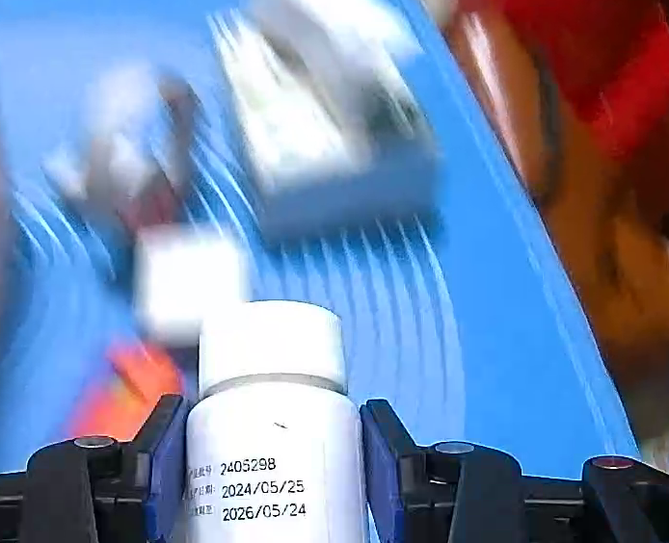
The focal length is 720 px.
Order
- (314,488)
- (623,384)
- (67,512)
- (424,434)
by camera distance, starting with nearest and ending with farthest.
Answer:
1. (67,512)
2. (314,488)
3. (424,434)
4. (623,384)

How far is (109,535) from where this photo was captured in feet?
0.311

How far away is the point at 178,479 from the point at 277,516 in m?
0.019

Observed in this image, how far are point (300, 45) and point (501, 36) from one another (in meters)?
0.405

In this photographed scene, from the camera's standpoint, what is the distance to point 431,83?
45.7 cm

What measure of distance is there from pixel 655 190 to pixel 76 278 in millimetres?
735

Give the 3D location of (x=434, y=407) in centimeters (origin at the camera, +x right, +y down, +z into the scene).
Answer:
(4.2, 5.8, 30.0)

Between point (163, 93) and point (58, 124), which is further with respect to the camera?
point (58, 124)

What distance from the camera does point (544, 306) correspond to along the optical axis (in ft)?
1.112

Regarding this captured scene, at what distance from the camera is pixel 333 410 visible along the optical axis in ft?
0.420

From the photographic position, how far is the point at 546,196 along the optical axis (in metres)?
0.653

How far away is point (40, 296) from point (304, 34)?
180 millimetres

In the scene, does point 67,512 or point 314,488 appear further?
point 314,488

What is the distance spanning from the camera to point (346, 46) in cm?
30.5

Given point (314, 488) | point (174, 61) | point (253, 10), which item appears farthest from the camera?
point (174, 61)

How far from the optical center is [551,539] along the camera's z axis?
3.59 inches

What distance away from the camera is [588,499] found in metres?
0.088

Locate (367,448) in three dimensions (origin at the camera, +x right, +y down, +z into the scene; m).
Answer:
(0.006, 0.032, 0.128)

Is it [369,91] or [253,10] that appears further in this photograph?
[253,10]

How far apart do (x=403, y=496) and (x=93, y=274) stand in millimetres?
272

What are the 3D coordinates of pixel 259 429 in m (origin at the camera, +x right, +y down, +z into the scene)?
(-0.013, 0.028, 0.123)

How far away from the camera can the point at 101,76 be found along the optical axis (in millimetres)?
454

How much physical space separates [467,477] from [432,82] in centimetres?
39.9
